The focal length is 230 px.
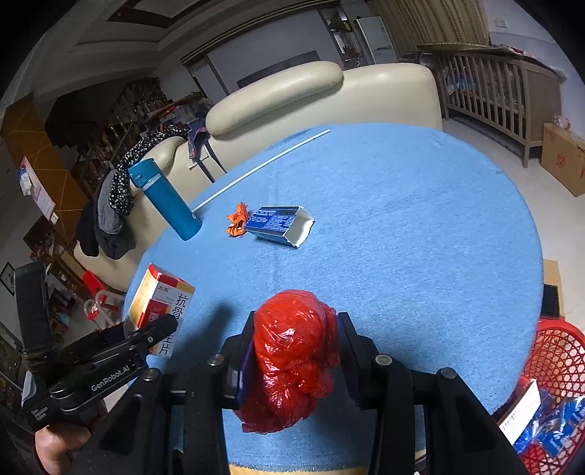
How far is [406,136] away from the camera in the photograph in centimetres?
42.8

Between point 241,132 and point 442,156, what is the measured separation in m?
0.65

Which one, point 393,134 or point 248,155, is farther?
point 248,155

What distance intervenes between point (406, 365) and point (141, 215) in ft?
3.97

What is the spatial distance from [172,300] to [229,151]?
0.73 meters

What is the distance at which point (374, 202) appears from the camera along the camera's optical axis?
12.28 inches

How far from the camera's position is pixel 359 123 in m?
0.65

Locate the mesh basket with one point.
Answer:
[559,366]

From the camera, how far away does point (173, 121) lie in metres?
2.46

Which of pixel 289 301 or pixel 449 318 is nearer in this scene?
pixel 289 301

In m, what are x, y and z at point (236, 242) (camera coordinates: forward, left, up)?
(0.389, 0.105, 0.026)

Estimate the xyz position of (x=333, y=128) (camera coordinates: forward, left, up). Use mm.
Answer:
(631, -123, 412)

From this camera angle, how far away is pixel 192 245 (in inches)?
18.00

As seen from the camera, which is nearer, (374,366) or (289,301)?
(374,366)

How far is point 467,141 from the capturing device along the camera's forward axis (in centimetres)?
131.1

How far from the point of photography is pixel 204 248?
0.43 m

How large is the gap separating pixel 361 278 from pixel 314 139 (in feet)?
1.77

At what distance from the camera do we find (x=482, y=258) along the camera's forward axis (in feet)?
0.60
